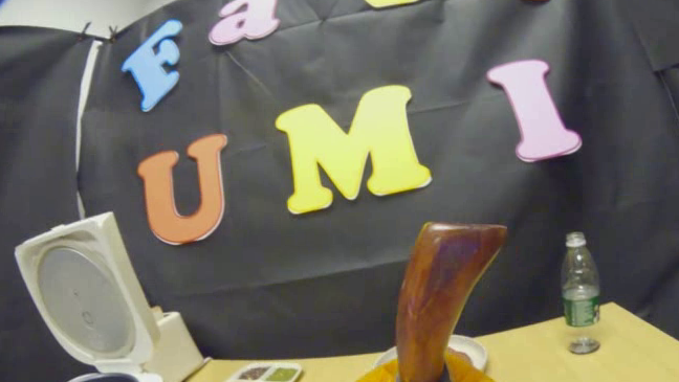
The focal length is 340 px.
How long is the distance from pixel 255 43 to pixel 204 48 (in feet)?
0.59

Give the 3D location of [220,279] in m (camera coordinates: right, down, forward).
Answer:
(-0.321, 0.248, 0.813)

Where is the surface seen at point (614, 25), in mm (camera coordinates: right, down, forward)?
(734, -600, 611)

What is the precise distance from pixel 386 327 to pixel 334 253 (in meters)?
0.23

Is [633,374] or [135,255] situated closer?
[633,374]

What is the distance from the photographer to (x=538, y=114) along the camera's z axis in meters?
0.67

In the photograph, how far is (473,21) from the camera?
29.33 inches

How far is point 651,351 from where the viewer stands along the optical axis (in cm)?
28.7

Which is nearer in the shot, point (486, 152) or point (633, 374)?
point (633, 374)

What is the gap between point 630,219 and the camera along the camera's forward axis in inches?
23.76

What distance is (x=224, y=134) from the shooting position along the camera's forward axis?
87.0 cm

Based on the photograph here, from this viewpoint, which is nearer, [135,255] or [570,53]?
[570,53]

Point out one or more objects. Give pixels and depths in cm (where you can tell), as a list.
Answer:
- small sectioned dish (258, 380): 56.4 cm
- water bottle (578, 295)

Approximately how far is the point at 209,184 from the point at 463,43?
30.61 inches

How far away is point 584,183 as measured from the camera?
64.5 centimetres

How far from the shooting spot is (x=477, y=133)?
0.72 m

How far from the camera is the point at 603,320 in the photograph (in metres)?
0.45

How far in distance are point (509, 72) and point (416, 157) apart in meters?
0.34
